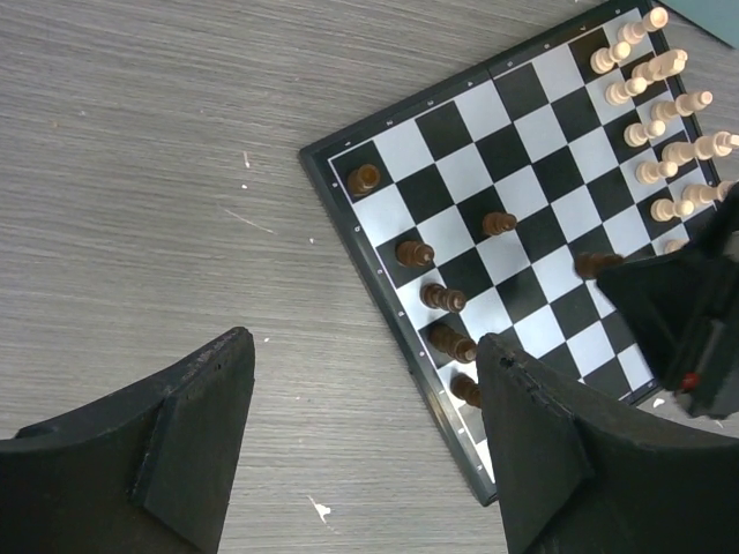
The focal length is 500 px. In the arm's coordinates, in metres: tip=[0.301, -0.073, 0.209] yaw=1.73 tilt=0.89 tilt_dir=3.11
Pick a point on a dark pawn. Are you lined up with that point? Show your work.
Dark pawn: at (441, 299)
Where the gripper would land if lowered vertically: (302, 305)
Gap right in the image ≈ 0.080 m
Gap up in the image ≈ 0.005 m
Image right, in the arm's axes = (cos(yaw), sin(yaw)) = (cos(1.73), sin(1.73)) = (-0.159, 0.987)
Image up, in the arm's axes = (-sin(yaw), cos(yaw)) = (-0.987, -0.159)
Move = gap right * image right + gap up * image up = 0.080 * (-0.159, 0.987) + 0.005 * (-0.987, -0.159) = (-0.018, 0.078) m
Target = tip + move = (0.301, -0.073) + (-0.018, 0.078) = (0.283, 0.005) m
Length of the move = sqrt((-0.018)^2 + 0.078^2) = 0.080 m
Lined up (within 0.02 m)? 0.080 >= 0.02, so no
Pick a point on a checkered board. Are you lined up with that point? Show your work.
Checkered board: at (502, 143)
Where the gripper would land if lowered vertically: (302, 305)
Gap right in the image ≈ 0.134 m
Gap up in the image ≈ 0.111 m
Image right, in the arm's axes = (cos(yaw), sin(yaw)) = (cos(1.73), sin(1.73)) = (-0.159, 0.987)
Image up, in the arm's axes = (-sin(yaw), cos(yaw)) = (-0.987, -0.159)
Move = gap right * image right + gap up * image up = 0.134 * (-0.159, 0.987) + 0.111 * (-0.987, -0.159) = (-0.131, 0.115) m
Target = tip + move = (0.301, -0.073) + (-0.131, 0.115) = (0.170, 0.042) m
Length of the move = sqrt((-0.131)^2 + 0.115^2) = 0.174 m
Lined up (within 0.02 m)? 0.174 >= 0.02, so no
